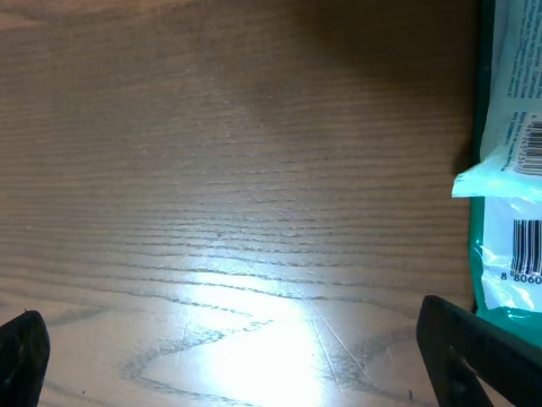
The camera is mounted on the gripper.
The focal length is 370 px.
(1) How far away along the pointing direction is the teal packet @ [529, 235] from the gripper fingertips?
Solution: 77 millimeters
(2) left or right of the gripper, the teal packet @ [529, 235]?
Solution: right
